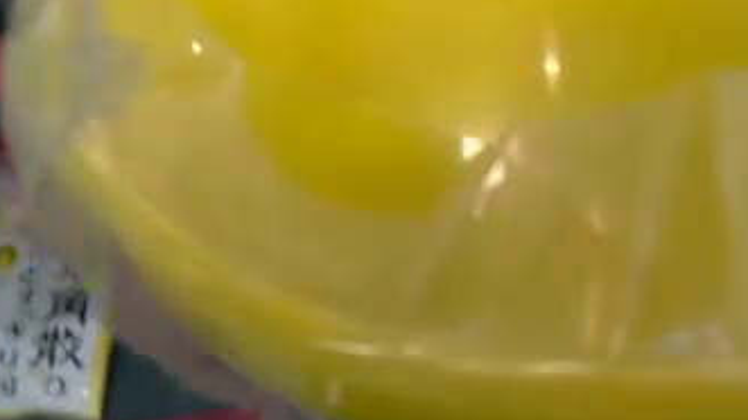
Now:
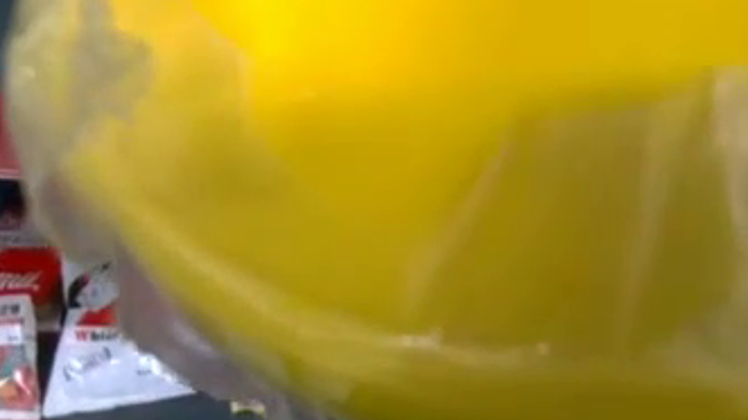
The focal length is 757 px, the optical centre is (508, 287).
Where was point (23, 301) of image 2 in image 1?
out of view
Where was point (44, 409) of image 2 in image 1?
out of view
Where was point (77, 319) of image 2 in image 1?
out of view
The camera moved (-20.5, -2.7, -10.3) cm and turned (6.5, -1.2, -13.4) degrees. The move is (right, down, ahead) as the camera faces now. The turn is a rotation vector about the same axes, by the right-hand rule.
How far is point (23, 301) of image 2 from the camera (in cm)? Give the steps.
In image 1: out of view, so can't triangulate
Depth by eye ≈ 72.9 cm
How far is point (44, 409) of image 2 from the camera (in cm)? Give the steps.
In image 1: out of view, so can't triangulate
Depth by eye ≈ 71.3 cm
